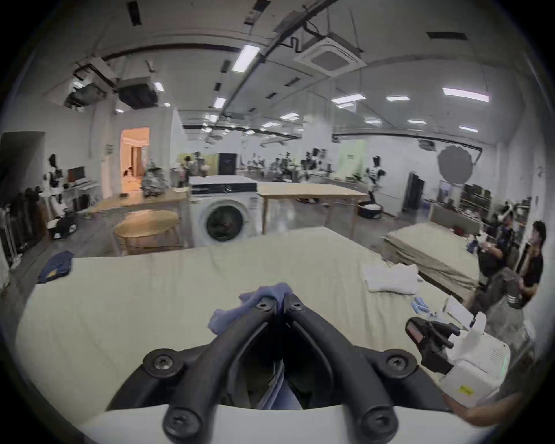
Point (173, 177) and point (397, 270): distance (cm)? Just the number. 632.3
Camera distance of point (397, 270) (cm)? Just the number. 67.9
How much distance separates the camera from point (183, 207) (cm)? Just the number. 129.9
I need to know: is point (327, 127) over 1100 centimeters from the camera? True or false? false
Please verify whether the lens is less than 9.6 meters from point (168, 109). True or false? true
